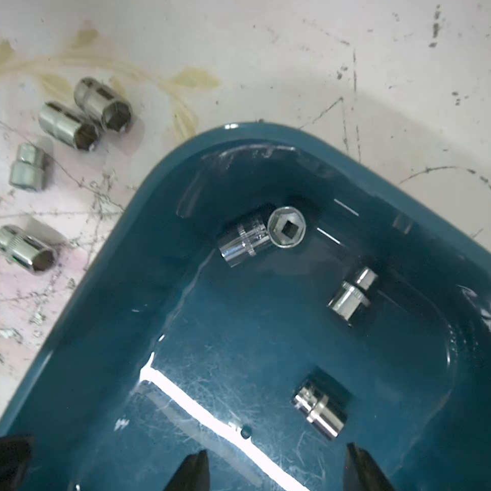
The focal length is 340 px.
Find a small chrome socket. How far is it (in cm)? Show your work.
Location: (100, 101)
Opposite edges: (90, 119), (114, 90)
Size in the image = √((114 - 90)² + (119 - 90)²) = 38 px
Real size ≈ 1.9 cm
Depth = focal length · real size / size in the image = 340 · 1.9 / 38 = 17.0 cm
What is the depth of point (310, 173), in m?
0.130
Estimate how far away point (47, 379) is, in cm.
13.5
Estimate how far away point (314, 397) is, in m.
0.175
